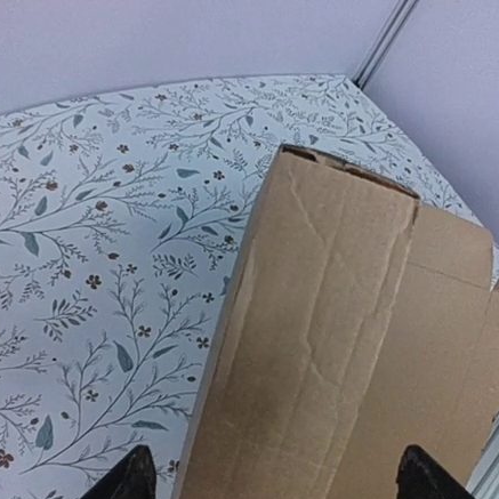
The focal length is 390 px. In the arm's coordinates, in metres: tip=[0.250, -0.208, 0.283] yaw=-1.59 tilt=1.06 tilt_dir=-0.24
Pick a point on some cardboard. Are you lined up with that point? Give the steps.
Cardboard: at (367, 341)
Where the gripper would land if lowered vertically: (164, 483)
Offset right in the picture ≈ 0.032 m
Offset up in the picture ≈ 0.043 m
Picture right, in the arm's axes = (cos(yaw), sin(yaw)) = (cos(-1.59), sin(-1.59)) = (-0.019, -1.000)
Picture up, in the arm's axes = (-sin(yaw), cos(yaw)) = (1.000, -0.019)
Move = offset right × picture right + offset up × picture up = 0.032 × (-0.019, -1.000) + 0.043 × (1.000, -0.019) = (0.042, -0.033) m
New position = tip + move = (0.250, -0.208) + (0.042, -0.033) = (0.292, -0.241) m
Distance to move = √(0.042² + (-0.033)²) = 0.053 m
Lined up (within 0.02 m)? 0.053 ≥ 0.02, so no
